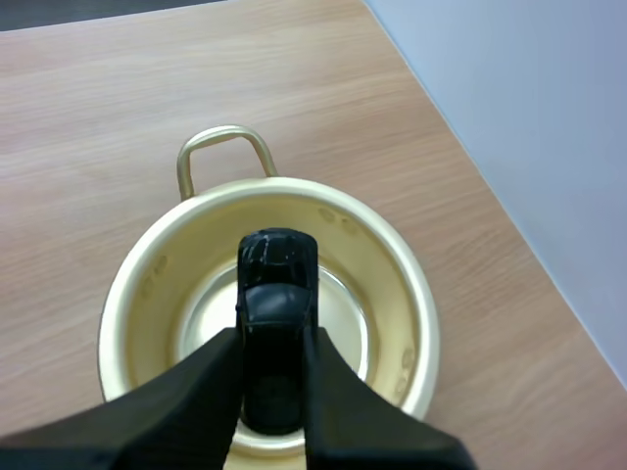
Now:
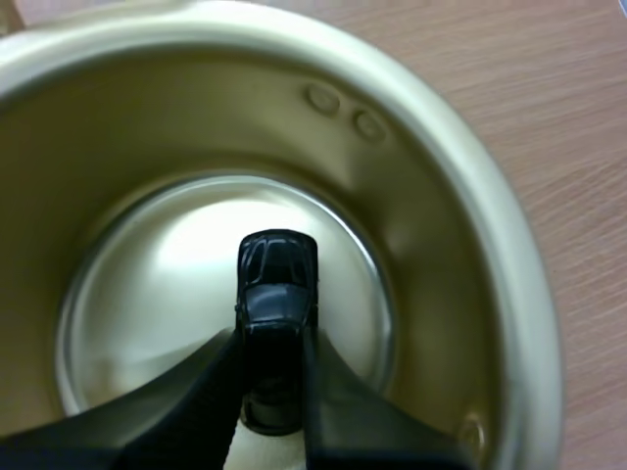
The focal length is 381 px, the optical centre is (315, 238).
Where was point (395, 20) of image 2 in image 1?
[349, 167]
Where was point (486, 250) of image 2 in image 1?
[401, 275]
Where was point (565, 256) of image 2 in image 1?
[458, 289]
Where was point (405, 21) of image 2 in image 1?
[354, 168]
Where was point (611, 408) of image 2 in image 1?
[494, 371]
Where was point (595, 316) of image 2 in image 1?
[478, 321]
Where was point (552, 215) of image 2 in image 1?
[447, 267]
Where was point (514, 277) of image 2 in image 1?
[413, 285]
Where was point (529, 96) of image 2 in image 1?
[426, 204]
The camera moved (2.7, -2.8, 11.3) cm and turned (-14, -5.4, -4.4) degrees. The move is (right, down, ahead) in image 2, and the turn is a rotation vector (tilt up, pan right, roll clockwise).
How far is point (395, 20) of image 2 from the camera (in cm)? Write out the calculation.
Match in image 1: (349, 167)
Lens distortion: small
Without the rotation = (349, 167) rotated by (14, 5.4, 4.4) degrees = (400, 67)
Shift in y = 67 - 20 = 47 px
Pixels from centre = 67 - 238 = -171 px
Depth = (focal length * move down - pixels from centre * move ahead) / shift = (381 * (-2.8) - (-171) * 11.3) / 47 = (-1066.8 - (-1932.3)) / 47 = 865.5 / 47 = 18.4 cm
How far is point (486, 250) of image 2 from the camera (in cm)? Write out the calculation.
Match in image 1: (401, 275)
Lens distortion: small
Without the rotation = (401, 275) rotated by (14, 5.4, 4.4) degrees = (441, 189)
Shift in y = 189 - 250 = -61 px
Pixels from centre = 189 - 238 = -49 px
Depth = (focal length * move down - pixels from centre * move ahead) / shift = (381 * (-2.8) - (-49) * 11.3) / (-61) = (-1066.8 - (-553.7)) / (-61) = -513.1 / (-61) = 8.4 cm
